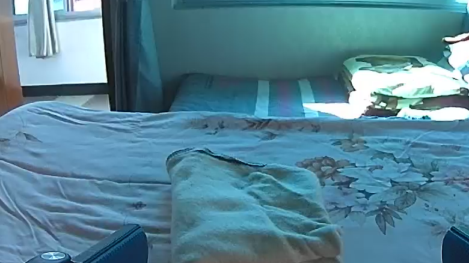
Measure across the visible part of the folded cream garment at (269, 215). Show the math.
True size ≈ 20.0 cm
Edges: (170, 220), (327, 213)
Apparent size = sqrt((327 - 170)^2 + (220 - 213)^2) = 157 px
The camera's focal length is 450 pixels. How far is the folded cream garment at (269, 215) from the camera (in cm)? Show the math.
Distance from the camera = focal length * true size / apparent size = 450 * 20.0 / 157 = 57.3 cm
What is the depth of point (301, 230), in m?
0.534
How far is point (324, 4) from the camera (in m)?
2.346
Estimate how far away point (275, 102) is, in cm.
202.2
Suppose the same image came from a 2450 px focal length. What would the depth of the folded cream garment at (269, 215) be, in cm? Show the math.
Distance from the camera = focal length * true size / apparent size = 2450 * 20.0 / 157 = 312.1 cm
